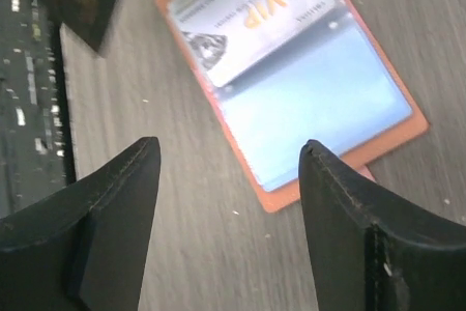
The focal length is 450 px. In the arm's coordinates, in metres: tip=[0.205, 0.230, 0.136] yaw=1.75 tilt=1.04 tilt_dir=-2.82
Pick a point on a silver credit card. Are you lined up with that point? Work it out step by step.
Silver credit card: pixel (260, 0)
Going straight down, the gripper lands at: (276, 154)
Offset right in the picture ≈ -0.007 m
Offset up in the picture ≈ 0.092 m
Picture right, in the arm's axes = (cos(yaw), sin(yaw)) = (cos(1.75), sin(1.75)) = (-0.178, 0.984)
Picture up, in the arm's axes = (-sin(yaw), cos(yaw)) = (-0.984, -0.178)
Move = offset right × picture right + offset up × picture up = -0.007 × (-0.178, 0.984) + 0.092 × (-0.984, -0.178) = (-0.089, -0.023) m
Target = tip + move = (0.205, 0.230) + (-0.089, -0.023) = (0.116, 0.207) m
Length of the move = √((-0.089)² + (-0.023)²) = 0.092 m
Lined up (within 0.02 m)? 0.092 ≥ 0.02, so no
